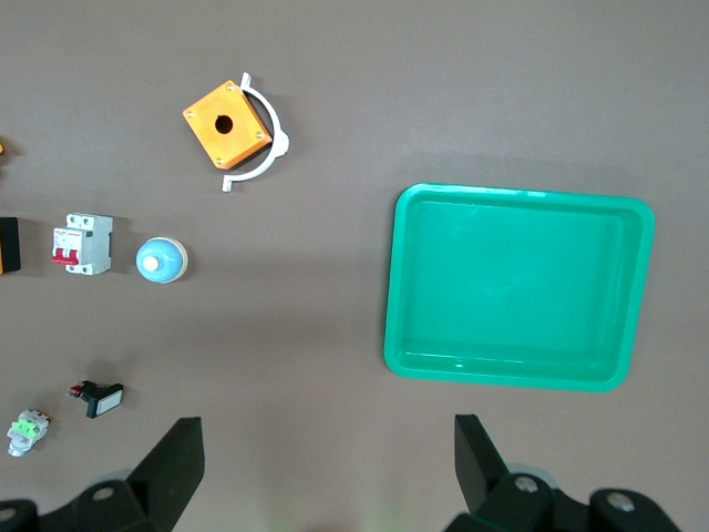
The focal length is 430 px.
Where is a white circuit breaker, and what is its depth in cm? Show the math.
Position in the image: (82, 243)
Endpoints: (80, 273), (83, 214)
Span in the image = sqrt((83 - 80)^2 + (273 - 214)^2) = 59 px
Physical span: about 7.6 cm
Distance from the camera = focal length * physical span / span in the image = 430 * 7.6 / 59 = 55.4 cm
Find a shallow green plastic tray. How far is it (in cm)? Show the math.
Position in the image: (515, 285)
Endpoints: (390, 278), (640, 296)
Span in the image = sqrt((640 - 390)^2 + (296 - 278)^2) = 251 px
Physical span: about 32.5 cm
Distance from the camera = focal length * physical span / span in the image = 430 * 32.5 / 251 = 55.7 cm
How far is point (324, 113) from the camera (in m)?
0.556
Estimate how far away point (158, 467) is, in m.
0.116
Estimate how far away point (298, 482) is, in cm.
64.7
